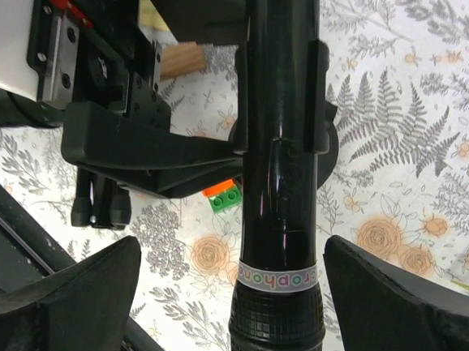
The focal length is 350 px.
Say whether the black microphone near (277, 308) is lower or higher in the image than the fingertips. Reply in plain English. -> The black microphone near (277, 308) is lower in the image.
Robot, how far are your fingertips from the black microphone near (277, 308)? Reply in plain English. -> The gap is 3.3 cm.
